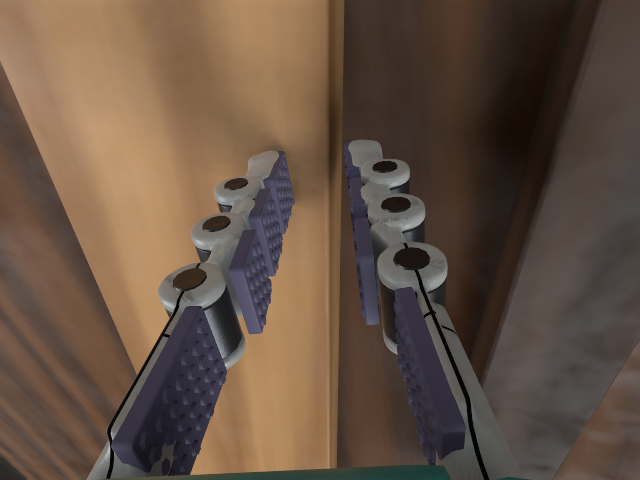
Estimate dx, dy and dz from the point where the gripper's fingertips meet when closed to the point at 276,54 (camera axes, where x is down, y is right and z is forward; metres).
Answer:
(-0.045, -0.013, -0.009)

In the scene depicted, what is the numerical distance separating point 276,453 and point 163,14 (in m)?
0.275

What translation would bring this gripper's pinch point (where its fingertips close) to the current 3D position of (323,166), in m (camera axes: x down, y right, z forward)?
(-0.012, 0.003, 0.011)

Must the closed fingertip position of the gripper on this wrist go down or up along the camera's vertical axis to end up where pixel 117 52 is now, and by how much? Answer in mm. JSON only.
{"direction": "up", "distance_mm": 51}

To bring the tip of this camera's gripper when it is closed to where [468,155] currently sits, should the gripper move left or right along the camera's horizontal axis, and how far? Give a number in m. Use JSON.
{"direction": "right", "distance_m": 0.061}

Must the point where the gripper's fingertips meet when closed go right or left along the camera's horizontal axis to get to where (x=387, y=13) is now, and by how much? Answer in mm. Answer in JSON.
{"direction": "right", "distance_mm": 25}

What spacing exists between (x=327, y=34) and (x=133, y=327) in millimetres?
198

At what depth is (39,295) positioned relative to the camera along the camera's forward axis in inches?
11.99

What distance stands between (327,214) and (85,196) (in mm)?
113

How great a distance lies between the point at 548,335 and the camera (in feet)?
0.561

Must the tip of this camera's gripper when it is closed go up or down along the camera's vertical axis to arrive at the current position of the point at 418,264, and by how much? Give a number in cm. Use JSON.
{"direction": "down", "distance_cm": 2.0}

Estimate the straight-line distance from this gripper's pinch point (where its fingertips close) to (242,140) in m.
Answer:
0.038

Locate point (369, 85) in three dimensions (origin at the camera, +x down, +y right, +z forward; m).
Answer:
(-0.059, 0.019, 0.166)

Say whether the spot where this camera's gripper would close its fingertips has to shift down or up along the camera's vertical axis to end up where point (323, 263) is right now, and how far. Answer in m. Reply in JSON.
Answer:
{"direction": "down", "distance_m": 0.025}

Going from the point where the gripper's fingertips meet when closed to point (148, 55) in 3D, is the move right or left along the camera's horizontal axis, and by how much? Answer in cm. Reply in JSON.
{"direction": "left", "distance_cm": 5.8}

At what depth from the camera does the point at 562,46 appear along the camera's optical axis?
0.132 m

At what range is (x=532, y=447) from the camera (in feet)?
0.715

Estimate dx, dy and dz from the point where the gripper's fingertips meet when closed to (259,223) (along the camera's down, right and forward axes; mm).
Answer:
(10, -15, -27)

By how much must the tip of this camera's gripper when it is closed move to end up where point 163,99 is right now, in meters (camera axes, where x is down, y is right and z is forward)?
(-0.037, -0.056, 0.010)

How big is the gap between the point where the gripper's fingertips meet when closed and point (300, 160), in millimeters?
20
